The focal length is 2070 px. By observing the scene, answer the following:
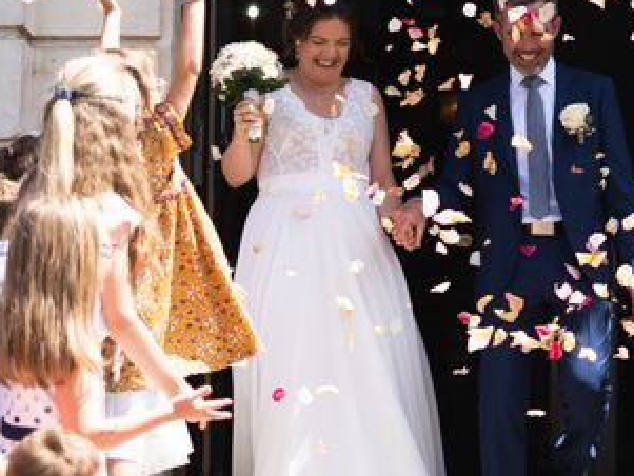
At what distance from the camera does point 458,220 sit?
7.92m

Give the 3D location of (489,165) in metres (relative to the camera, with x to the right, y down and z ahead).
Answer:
(0.67, -0.28, 8.05)

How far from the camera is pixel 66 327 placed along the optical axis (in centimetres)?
543

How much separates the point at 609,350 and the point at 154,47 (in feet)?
7.28

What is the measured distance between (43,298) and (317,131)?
2779 mm

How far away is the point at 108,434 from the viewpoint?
531 cm

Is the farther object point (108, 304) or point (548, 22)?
point (548, 22)

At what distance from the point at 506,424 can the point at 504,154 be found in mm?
1078

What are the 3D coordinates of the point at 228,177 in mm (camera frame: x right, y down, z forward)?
(-346, -236, 8121)

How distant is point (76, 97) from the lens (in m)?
6.05

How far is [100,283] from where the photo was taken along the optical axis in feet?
18.8

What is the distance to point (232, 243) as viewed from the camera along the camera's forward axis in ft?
31.7

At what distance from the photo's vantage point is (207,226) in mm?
7401

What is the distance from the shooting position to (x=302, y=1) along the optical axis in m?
8.20

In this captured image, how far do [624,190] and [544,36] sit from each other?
68 cm

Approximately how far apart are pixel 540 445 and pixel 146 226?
5.80 metres

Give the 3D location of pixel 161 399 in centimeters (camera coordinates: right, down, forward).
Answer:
(-50, 52, 674)

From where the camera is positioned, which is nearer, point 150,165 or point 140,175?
point 140,175

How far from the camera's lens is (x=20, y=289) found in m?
5.48

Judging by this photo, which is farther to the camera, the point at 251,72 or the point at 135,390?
the point at 251,72

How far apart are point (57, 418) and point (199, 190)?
321 cm
